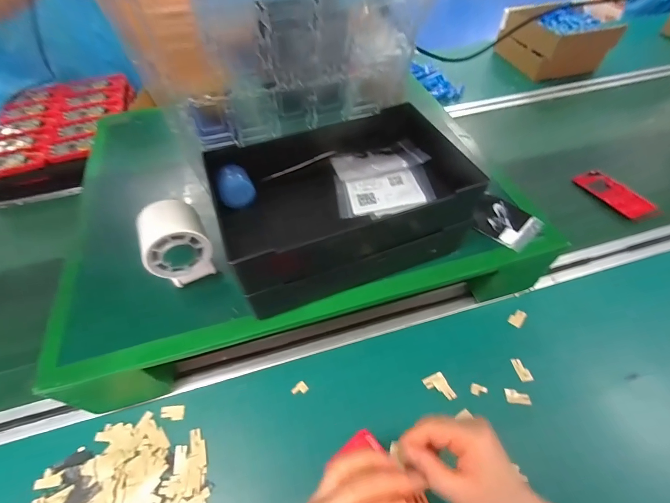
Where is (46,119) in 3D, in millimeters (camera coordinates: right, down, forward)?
(-598, -274, 690)

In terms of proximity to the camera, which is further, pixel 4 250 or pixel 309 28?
pixel 309 28

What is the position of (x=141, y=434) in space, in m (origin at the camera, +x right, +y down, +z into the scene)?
(-0.224, 0.213, 0.387)

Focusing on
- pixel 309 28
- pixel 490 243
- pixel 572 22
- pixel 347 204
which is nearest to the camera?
pixel 347 204

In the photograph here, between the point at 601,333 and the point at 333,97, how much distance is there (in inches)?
33.37

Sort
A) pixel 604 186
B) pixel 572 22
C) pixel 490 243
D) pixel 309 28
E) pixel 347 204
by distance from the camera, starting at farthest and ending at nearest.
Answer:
pixel 309 28
pixel 572 22
pixel 604 186
pixel 490 243
pixel 347 204

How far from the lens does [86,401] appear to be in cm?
37.1

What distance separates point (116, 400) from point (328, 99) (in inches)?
16.79

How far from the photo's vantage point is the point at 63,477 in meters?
0.362

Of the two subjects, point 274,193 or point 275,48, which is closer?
point 274,193

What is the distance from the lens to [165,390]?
413 millimetres

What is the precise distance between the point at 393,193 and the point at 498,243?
0.150m

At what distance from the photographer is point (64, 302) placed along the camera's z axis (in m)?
0.371

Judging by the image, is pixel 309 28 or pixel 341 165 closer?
pixel 341 165

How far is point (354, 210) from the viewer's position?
364 mm

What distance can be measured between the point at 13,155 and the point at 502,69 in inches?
44.79

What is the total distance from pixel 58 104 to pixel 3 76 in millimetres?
214

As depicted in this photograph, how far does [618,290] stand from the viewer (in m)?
0.796

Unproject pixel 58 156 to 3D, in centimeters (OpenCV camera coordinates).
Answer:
(-51.7, -17.8, 62.5)

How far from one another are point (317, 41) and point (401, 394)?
1.032 m

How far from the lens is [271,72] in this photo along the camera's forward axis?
3.643 feet

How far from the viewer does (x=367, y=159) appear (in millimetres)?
413

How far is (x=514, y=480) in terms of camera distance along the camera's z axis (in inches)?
9.83
